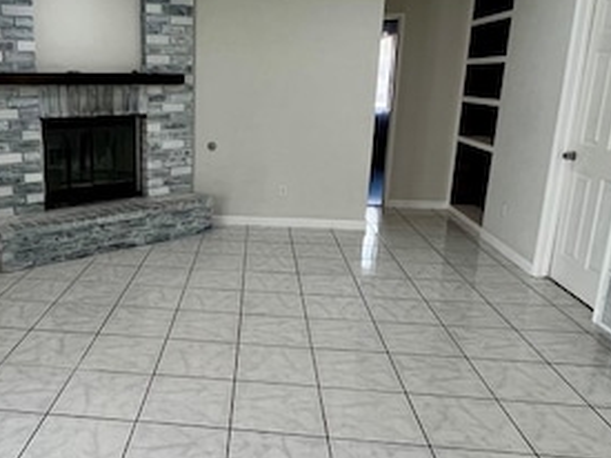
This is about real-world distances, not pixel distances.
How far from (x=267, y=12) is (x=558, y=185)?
2.63 metres

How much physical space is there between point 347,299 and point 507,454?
1.55 meters

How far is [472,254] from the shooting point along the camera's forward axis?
4970 mm

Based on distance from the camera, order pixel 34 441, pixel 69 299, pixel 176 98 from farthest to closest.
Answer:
pixel 176 98 → pixel 69 299 → pixel 34 441

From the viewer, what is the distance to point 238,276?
13.2 feet

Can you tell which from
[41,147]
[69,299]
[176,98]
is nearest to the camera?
[69,299]

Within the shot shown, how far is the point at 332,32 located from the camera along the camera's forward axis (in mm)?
5048

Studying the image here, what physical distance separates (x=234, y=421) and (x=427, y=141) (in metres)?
4.66

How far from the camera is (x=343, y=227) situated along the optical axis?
5504 mm

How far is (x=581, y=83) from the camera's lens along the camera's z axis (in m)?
4.07

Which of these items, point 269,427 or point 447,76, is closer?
point 269,427

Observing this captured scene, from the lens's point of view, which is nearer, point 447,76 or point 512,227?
point 512,227

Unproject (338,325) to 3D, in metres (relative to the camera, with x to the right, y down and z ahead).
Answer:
(0.15, 0.55, 3.38)

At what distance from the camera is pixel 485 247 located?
5.19 meters

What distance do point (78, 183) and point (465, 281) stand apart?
3.02 metres

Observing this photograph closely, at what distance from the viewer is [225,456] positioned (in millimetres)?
2123

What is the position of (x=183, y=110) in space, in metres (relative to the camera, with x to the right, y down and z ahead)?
(-1.11, -1.05, 4.87)

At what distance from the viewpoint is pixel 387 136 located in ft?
20.8

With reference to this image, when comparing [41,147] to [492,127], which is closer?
[41,147]

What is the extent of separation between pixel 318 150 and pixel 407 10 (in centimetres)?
193

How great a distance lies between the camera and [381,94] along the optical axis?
706 cm

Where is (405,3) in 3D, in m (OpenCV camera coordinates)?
(0.93, -2.30, 6.10)

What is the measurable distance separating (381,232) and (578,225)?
174cm
